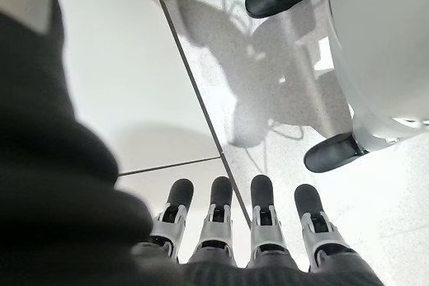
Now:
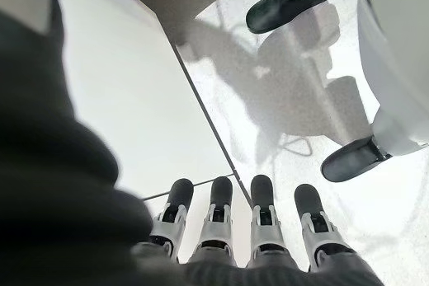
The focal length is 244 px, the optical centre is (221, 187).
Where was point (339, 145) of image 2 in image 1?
[323, 137]
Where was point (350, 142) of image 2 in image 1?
[333, 135]
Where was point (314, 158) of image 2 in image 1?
[298, 147]
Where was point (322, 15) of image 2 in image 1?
[318, 6]
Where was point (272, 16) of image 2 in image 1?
[271, 2]
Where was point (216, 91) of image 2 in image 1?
[210, 73]
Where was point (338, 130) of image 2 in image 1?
[323, 123]
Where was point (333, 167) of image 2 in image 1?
[315, 159]
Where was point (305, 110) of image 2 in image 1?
[295, 100]
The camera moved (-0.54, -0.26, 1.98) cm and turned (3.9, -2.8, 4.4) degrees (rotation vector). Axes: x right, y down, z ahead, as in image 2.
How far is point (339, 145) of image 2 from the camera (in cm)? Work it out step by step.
Same point in image 1: (323, 137)
Lens distortion: small
Without the rotation = (323, 137) rotated by (-3.9, 2.8, -4.4) degrees = (332, 145)
Disparity in x = 332 − 339 = -7 px, too small to triangulate
Depth ≈ 52.1 cm
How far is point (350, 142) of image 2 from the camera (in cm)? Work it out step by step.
Same point in image 1: (333, 135)
Lens distortion: small
Without the rotation = (333, 135) rotated by (-3.9, 2.8, -4.4) degrees = (342, 142)
Disparity in x = 342 − 350 = -8 px, too small to triangulate
Depth ≈ 51.4 cm
